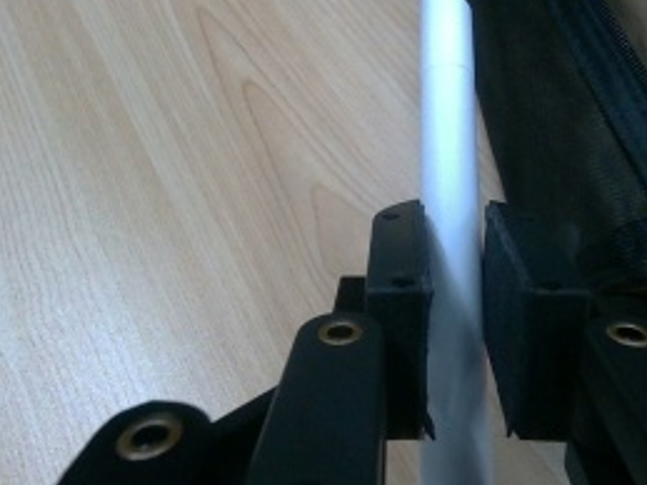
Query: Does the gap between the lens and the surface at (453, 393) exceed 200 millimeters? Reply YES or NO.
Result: NO.
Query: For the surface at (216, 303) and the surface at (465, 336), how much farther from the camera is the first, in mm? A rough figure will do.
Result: 86
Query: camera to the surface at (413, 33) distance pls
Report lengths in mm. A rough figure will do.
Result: 236
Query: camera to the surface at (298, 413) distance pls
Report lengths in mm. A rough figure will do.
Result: 60
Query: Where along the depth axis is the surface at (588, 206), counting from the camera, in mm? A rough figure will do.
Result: 129
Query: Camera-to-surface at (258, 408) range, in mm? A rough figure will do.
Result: 73
